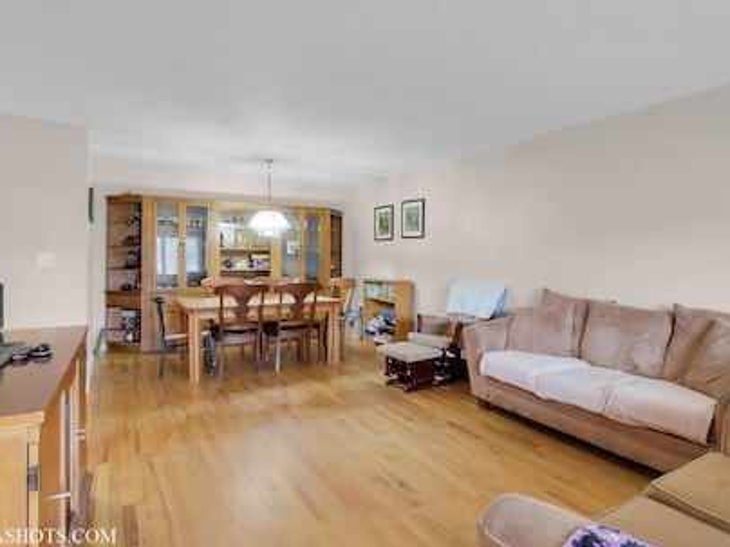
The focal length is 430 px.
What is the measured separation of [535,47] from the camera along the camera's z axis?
7.20ft

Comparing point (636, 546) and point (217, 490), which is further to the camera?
point (217, 490)

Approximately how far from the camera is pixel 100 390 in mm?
3845

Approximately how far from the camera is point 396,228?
575cm

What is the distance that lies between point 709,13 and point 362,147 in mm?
2883

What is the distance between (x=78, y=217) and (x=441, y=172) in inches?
140

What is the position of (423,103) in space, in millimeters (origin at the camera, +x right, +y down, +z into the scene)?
(432, -1215, 3068)

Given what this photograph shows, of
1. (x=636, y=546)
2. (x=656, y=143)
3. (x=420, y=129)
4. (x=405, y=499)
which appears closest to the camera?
(x=636, y=546)

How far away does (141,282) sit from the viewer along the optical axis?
5461 mm

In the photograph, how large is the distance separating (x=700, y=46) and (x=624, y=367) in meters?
1.94

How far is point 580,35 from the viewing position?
2.06 m

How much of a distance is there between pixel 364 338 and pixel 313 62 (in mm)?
4182

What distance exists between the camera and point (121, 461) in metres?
2.54

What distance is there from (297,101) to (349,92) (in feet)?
1.34

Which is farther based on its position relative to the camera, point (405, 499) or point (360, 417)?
point (360, 417)

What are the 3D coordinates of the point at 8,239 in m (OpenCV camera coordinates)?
(-2.75, -0.27, 3.54)

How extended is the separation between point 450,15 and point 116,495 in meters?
2.76

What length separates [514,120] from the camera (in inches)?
133

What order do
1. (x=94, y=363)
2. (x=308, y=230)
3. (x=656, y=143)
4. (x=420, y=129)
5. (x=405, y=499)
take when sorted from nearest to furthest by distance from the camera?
(x=405, y=499) → (x=656, y=143) → (x=420, y=129) → (x=94, y=363) → (x=308, y=230)

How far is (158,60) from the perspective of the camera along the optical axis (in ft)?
8.10

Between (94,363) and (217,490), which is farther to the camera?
(94,363)

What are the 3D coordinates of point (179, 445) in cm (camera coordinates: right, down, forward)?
(-112, 105, 275)

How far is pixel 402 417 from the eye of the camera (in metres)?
3.17
